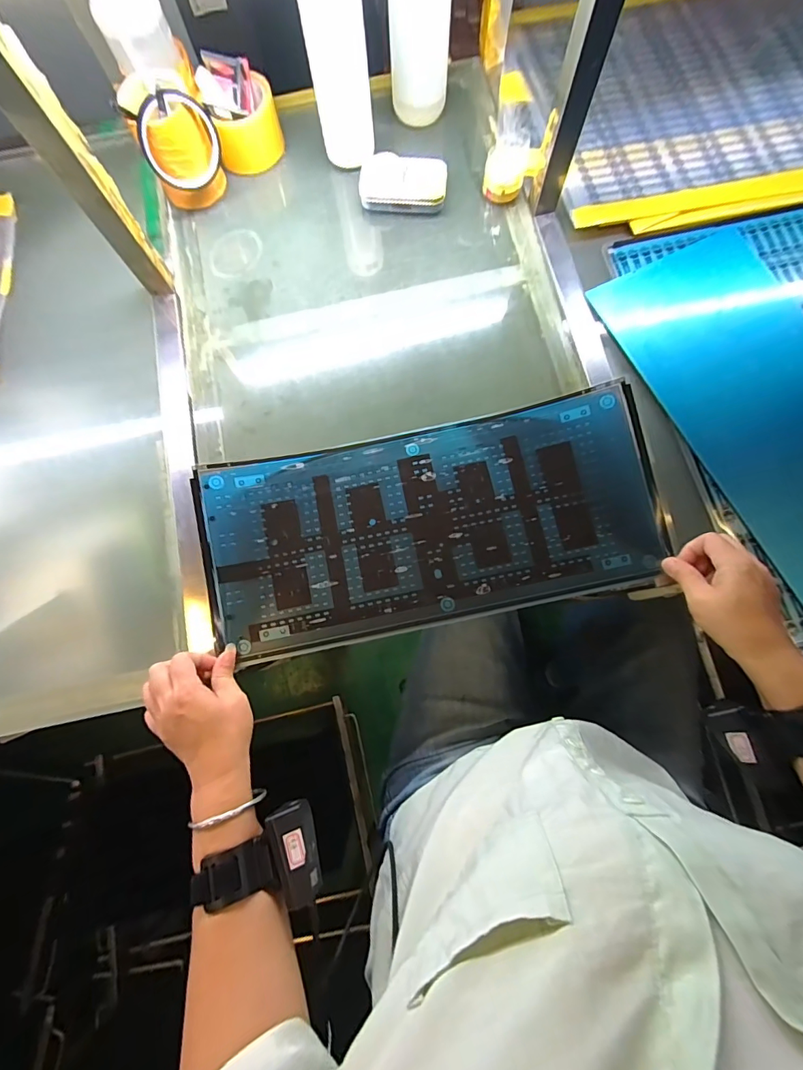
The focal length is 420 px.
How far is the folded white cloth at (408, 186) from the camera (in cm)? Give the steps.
Edges: (358, 182), (447, 182)
Physical span: about 11.5 cm
Span in the image = 447 - 358 = 89 px
Depth = focal length * physical span / span in the image = 420 * 11.5 / 89 = 54.3 cm
